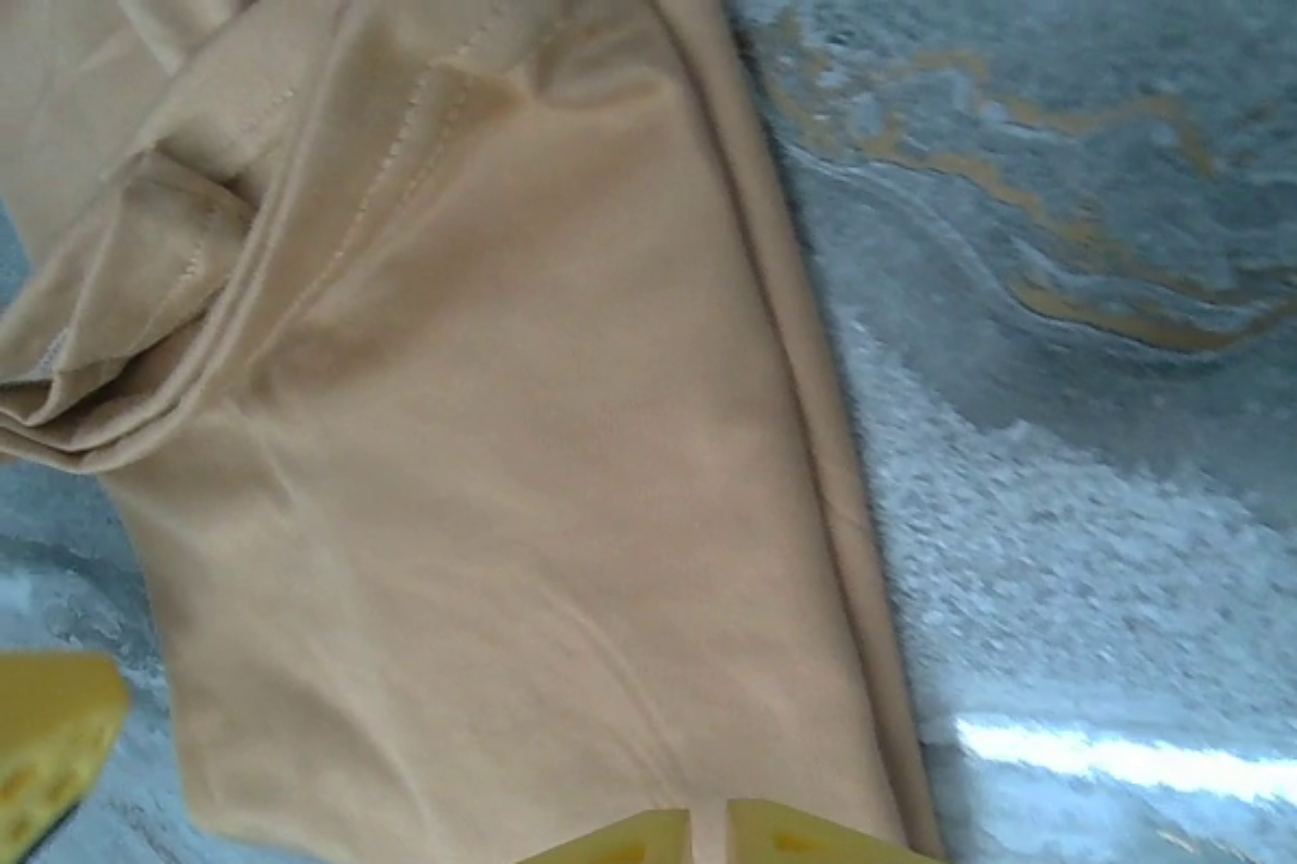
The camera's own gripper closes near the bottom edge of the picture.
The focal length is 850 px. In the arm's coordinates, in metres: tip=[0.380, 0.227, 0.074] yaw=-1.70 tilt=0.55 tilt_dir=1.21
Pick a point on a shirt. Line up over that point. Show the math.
Shirt: pixel (501, 501)
Going straight down, the gripper lands at: (880, 642)
Error right in the image ~ -0.071 m
Error up in the image ~ 0.018 m
Image right, in the arm's axes = (cos(yaw), sin(yaw)) = (cos(-1.70), sin(-1.70)) = (-0.129, -0.992)
Image up, in the arm's axes = (-sin(yaw), cos(yaw)) = (0.992, -0.129)
Move = error right * image right + error up * image up = -0.071 * (-0.129, -0.992) + 0.018 * (0.992, -0.129) = (0.027, 0.068) m
Goal = tip + move = (0.380, 0.227) + (0.027, 0.068) = (0.407, 0.295) m
Length of the move = sqrt(0.027**2 + 0.068**2) = 0.073 m
Lined up before the move (within 0.02 m)? 0.073 >= 0.02, so no
